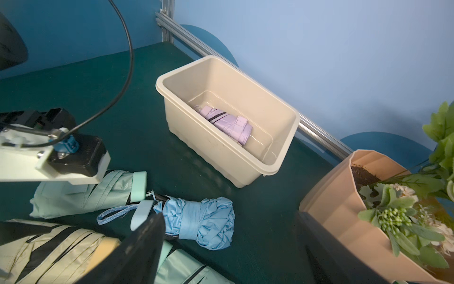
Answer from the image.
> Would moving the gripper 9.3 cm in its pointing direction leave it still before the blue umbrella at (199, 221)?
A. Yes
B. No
A
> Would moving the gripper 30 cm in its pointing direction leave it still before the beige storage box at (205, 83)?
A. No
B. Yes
B
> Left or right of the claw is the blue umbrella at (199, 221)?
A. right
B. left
B
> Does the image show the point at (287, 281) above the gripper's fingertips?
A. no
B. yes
A
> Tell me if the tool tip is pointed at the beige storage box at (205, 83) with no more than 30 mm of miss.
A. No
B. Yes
A
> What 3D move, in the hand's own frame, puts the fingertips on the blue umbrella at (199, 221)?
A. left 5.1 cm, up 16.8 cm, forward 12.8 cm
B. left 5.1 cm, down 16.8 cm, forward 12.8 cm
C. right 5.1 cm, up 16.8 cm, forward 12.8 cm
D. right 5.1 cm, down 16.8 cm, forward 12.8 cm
B
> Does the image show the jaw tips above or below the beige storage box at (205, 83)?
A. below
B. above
A
